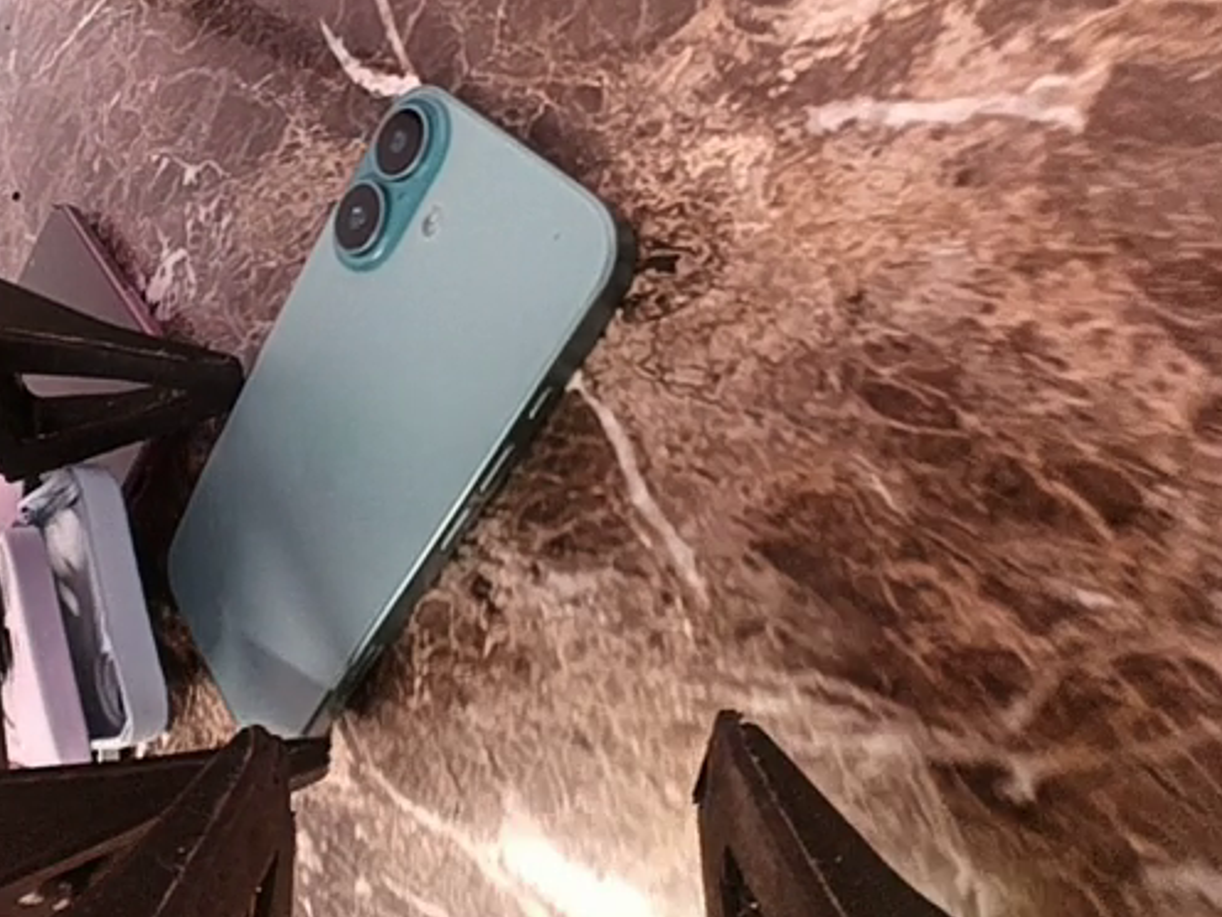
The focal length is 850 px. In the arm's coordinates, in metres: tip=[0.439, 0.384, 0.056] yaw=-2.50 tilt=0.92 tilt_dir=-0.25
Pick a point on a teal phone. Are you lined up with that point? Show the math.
Teal phone: at (464, 277)
Where the gripper would land if it went straight down: (655, 715)
Gap right in the image ≈ -0.032 m
Gap up in the image ≈ 0.075 m
Image right, in the arm's axes = (cos(yaw), sin(yaw)) = (cos(-2.50), sin(-2.50)) = (-0.801, -0.598)
Image up, in the arm's axes = (-sin(yaw), cos(yaw)) = (0.598, -0.801)
Move = gap right × image right + gap up × image up = -0.032 × (-0.801, -0.598) + 0.075 × (0.598, -0.801) = (0.070, -0.041) m
New position = tip + move = (0.439, 0.384) + (0.070, -0.041) = (0.509, 0.343) m
Distance to move = √(0.070² + (-0.041)²) = 0.081 m
Lined up (within 0.02 m)? 0.081 ≥ 0.02, so no
